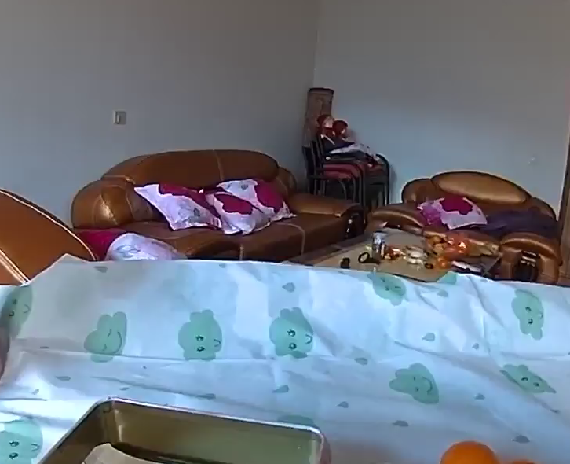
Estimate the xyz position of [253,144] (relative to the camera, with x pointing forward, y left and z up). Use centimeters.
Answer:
(417.7, 28.2, 77.5)

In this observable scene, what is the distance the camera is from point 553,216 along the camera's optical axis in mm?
3613

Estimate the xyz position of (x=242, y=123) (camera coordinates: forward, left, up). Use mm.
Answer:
(4009, 366, 925)

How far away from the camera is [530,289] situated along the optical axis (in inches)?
20.82

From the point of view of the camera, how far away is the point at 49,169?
99.02 inches

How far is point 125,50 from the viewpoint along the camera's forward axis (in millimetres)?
2866

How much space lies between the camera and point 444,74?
4283 mm

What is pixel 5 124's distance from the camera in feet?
7.314

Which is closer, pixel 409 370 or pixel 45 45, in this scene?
pixel 409 370

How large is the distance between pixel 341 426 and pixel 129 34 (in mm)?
3113

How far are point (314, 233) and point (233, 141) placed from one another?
1.212m

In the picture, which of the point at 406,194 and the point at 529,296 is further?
the point at 406,194

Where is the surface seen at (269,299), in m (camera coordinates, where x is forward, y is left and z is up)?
(0.496, 0.016, -0.070)

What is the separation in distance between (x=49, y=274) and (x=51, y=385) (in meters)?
0.167

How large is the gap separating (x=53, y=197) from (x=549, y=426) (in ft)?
9.016

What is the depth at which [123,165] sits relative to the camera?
2890 millimetres

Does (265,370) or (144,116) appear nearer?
(265,370)

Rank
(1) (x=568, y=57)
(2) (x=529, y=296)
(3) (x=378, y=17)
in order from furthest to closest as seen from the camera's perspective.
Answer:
(3) (x=378, y=17) → (1) (x=568, y=57) → (2) (x=529, y=296)

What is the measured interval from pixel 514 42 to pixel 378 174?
6.162 feet

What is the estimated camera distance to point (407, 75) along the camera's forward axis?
14.632 feet

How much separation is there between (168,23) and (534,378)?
3.362 meters

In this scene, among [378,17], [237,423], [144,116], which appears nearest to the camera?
[237,423]

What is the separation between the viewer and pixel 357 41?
4.674 metres
